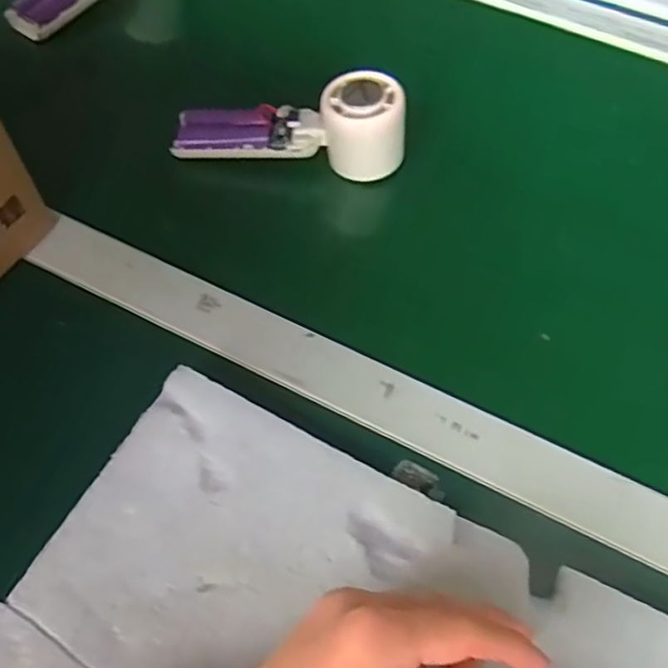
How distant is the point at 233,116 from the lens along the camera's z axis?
1.506ft

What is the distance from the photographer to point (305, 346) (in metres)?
0.387

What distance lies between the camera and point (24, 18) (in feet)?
1.733

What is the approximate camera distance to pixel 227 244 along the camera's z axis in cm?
45.7

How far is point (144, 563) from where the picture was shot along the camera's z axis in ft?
1.003

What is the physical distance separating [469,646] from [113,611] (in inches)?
6.32

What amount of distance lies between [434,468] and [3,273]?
0.285 metres

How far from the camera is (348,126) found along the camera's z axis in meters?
0.432

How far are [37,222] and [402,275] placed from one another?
0.254 meters

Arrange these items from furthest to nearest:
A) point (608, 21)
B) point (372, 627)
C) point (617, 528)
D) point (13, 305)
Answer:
point (608, 21)
point (13, 305)
point (617, 528)
point (372, 627)

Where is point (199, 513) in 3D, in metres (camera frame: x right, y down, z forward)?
(-0.067, 0.090, 0.320)

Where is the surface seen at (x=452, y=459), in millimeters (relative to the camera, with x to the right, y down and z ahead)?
(66, 70, 354)

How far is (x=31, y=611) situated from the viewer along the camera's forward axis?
293 millimetres

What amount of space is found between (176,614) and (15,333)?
199mm

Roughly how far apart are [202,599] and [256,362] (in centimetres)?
13.5

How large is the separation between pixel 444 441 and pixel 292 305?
0.163m

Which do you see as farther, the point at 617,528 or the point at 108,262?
the point at 108,262

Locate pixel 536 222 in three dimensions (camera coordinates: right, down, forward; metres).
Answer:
(0.160, -0.089, 0.506)

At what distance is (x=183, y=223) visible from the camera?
446 millimetres

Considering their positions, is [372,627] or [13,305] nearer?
[372,627]

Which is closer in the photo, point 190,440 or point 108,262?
point 190,440

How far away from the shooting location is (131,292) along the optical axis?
1.336 feet

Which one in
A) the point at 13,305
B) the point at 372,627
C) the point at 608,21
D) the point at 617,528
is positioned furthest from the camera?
the point at 608,21
